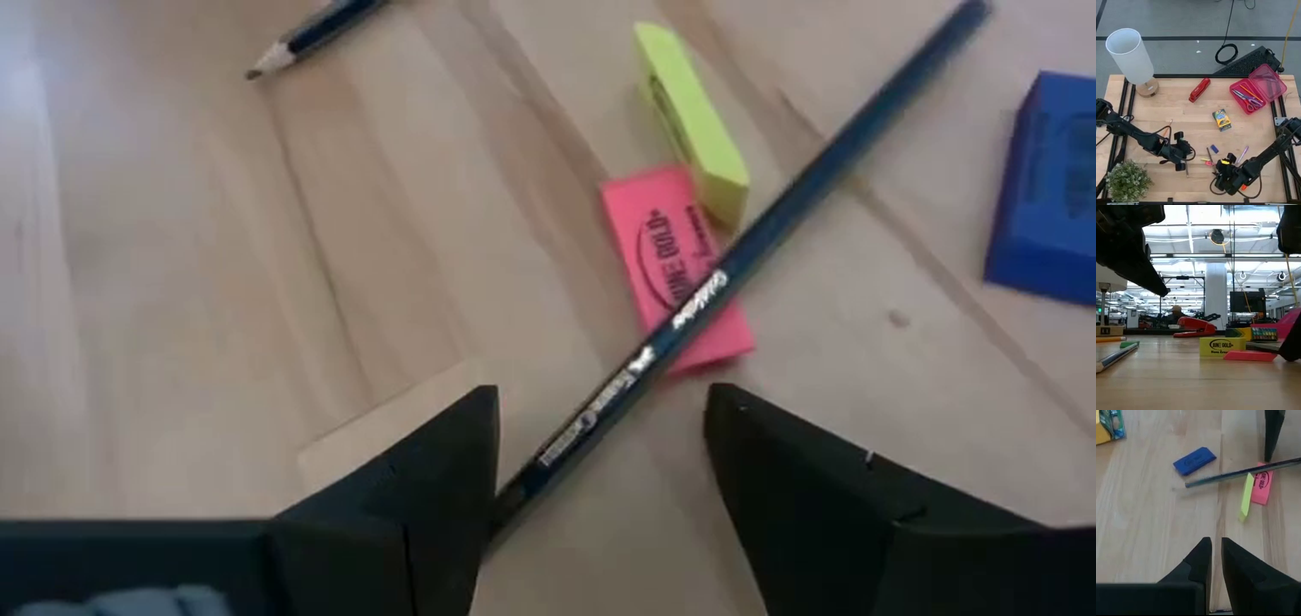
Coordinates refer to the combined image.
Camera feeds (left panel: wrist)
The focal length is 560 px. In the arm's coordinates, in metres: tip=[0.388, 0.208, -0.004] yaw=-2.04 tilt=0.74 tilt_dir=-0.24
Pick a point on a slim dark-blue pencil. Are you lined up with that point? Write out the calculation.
Slim dark-blue pencil: at (754, 257)
Where the gripper would land if lowered vertically: (609, 408)
Offset right in the image: about 0.032 m
Offset up in the image: about 0.031 m
Image right, in the arm's axes = (cos(yaw), sin(yaw)) = (cos(-2.04), sin(-2.04)) = (-0.452, -0.892)
Image up, in the arm's axes = (-sin(yaw), cos(yaw)) = (0.892, -0.452)
Move = offset right * image right + offset up * image up = 0.032 * (-0.452, -0.892) + 0.031 * (0.892, -0.452) = (0.013, -0.043) m
Goal = tip + move = (0.388, 0.208) + (0.013, -0.043) = (0.401, 0.165) m
Length of the move = sqrt(0.013^2 + (-0.043)^2) = 0.045 m
Lined up (within 0.02 m)? 0.045 >= 0.02, so no
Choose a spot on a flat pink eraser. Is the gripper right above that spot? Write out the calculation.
Flat pink eraser: at (672, 271)
Where the gripper would land if lowered vertically: (609, 408)
Offset right in the image: about 0.015 m
Offset up in the image: about 0.029 m
Image right, in the arm's axes = (cos(yaw), sin(yaw)) = (cos(-2.04), sin(-2.04)) = (-0.452, -0.892)
Image up, in the arm's axes = (-sin(yaw), cos(yaw)) = (0.892, -0.452)
Move = offset right * image right + offset up * image up = 0.015 * (-0.452, -0.892) + 0.029 * (0.892, -0.452) = (0.019, -0.026) m
Goal = tip + move = (0.388, 0.208) + (0.019, -0.026) = (0.407, 0.182) m
Length of the move = sqrt(0.019^2 + (-0.026)^2) = 0.032 m
Lined up (within 0.02 m)? 0.032 >= 0.02, so no
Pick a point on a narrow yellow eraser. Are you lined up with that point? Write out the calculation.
Narrow yellow eraser: at (689, 117)
Where the gripper would land if lowered vertically: (609, 408)
Offset right in the image: about 0.021 m
Offset up in the image: about 0.060 m
Image right, in the arm's axes = (cos(yaw), sin(yaw)) = (cos(-2.04), sin(-2.04)) = (-0.452, -0.892)
Image up, in the arm's axes = (-sin(yaw), cos(yaw)) = (0.892, -0.452)
Move = offset right * image right + offset up * image up = 0.021 * (-0.452, -0.892) + 0.060 * (0.892, -0.452) = (0.044, -0.046) m
Goal = tip + move = (0.388, 0.208) + (0.044, -0.046) = (0.432, 0.162) m
Length of the move = sqrt(0.044^2 + (-0.046)^2) = 0.064 m
Lined up (within 0.02 m)? 0.064 >= 0.02, so no
